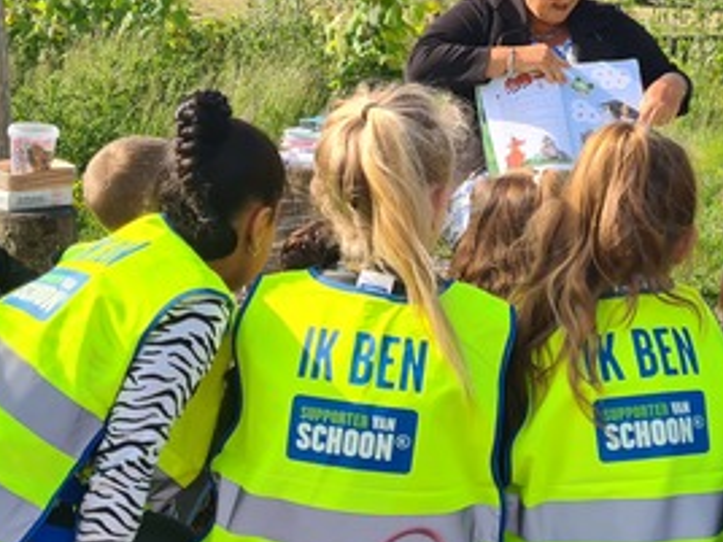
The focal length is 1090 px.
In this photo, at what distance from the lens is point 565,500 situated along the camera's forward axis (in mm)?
2031

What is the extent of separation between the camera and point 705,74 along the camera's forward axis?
31.7 ft

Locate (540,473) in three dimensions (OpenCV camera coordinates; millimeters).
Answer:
(335, 372, 2047)

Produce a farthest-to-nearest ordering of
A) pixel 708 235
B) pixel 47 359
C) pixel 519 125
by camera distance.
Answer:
pixel 708 235 → pixel 519 125 → pixel 47 359

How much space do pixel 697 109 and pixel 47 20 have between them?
5.05m

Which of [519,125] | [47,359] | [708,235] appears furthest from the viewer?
[708,235]

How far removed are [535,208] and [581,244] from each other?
0.26m

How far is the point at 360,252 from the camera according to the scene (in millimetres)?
2076

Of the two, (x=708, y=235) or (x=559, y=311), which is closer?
(x=559, y=311)

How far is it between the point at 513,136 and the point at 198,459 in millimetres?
1705

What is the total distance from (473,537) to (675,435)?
415 millimetres

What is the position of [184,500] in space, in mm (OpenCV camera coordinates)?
(-376, 488, 2430)

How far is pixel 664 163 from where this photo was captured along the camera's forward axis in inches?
82.7

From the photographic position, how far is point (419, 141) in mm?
2040

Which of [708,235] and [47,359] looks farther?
[708,235]

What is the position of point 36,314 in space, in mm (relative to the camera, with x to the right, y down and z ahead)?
(-566, 72, 1962)

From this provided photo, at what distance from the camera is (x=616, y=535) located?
78.9 inches

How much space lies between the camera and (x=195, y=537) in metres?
2.28

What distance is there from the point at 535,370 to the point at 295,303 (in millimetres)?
481

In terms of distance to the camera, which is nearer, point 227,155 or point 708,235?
point 227,155

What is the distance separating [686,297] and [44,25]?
6302 mm

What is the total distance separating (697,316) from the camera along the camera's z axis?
81.7 inches

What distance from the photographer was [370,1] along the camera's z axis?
24.7 feet
